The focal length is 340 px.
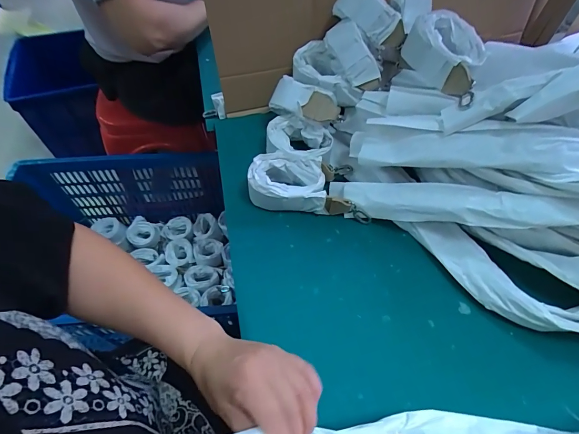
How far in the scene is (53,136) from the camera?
4.670 feet

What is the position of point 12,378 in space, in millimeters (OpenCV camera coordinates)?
(-153, 89, 186)

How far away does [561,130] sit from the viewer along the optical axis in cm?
38.7

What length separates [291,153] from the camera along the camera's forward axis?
1.598ft

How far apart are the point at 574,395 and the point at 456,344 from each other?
12.7cm

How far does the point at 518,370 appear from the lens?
38.1 cm

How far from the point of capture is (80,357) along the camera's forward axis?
9.34 inches

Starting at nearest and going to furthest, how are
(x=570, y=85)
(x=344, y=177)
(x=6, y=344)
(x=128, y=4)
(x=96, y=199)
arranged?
(x=6, y=344) → (x=570, y=85) → (x=344, y=177) → (x=128, y=4) → (x=96, y=199)

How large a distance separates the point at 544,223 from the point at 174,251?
3.499ft

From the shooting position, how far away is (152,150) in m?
1.044

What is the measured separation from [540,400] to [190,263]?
97.2cm

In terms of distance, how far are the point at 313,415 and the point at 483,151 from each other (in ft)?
1.117

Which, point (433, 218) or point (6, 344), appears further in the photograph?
point (433, 218)

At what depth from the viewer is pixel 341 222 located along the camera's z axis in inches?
19.00

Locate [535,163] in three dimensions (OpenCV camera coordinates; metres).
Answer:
(0.279, -0.061, 0.382)

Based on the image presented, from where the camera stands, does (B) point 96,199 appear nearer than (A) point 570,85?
No

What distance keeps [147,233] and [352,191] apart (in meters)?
0.906

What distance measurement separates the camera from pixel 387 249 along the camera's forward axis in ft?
1.508

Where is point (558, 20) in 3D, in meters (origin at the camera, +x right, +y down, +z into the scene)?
(0.458, -0.334, 0.572)

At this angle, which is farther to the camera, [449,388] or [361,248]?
[361,248]

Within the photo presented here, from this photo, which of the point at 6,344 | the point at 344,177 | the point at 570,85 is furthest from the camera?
the point at 344,177

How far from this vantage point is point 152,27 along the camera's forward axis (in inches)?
24.97

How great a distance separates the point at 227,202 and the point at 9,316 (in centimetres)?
33.4
